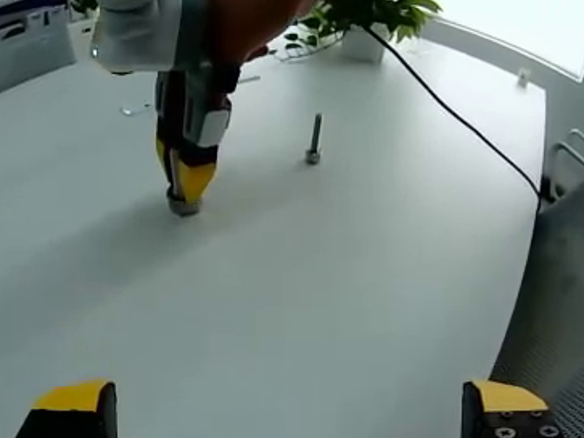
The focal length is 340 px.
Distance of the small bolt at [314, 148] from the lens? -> Approximately 39.5 centimeters.
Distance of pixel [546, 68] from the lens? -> Approximately 161.6 centimeters.
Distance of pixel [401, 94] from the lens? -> Approximately 69.4 centimeters.
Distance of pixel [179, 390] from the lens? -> Approximately 17.8 centimeters.
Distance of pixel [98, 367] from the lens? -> Approximately 17.9 centimeters.
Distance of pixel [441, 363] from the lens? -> Approximately 20.9 centimeters.
